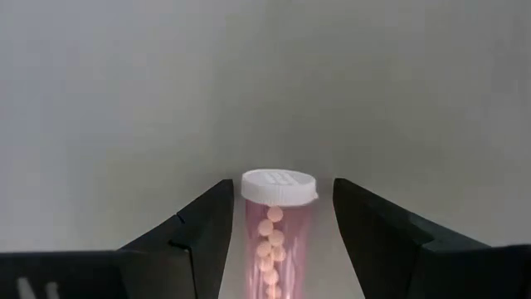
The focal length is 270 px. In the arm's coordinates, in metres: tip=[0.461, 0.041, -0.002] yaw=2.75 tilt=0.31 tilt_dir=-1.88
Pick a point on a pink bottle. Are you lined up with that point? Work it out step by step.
Pink bottle: at (279, 193)
Spot straight below the gripper: (289, 194)
Offset right in the picture ≈ -0.005 m
Offset up in the picture ≈ 0.004 m
Picture right, in the arm's axes = (cos(yaw), sin(yaw)) = (cos(2.75), sin(2.75)) = (-0.924, 0.382)
Picture up, in the arm's axes = (-sin(yaw), cos(yaw)) = (-0.382, -0.924)
Move = offset right × picture right + offset up × picture up = -0.005 × (-0.924, 0.382) + 0.004 × (-0.382, -0.924) = (0.003, -0.006) m
New position = tip + move = (0.461, 0.041) + (0.003, -0.006) = (0.464, 0.035) m
Length of the move = √(0.003² + (-0.006)²) = 0.007 m
Lined up (within 0.02 m)? 0.007 < 0.02, so yes
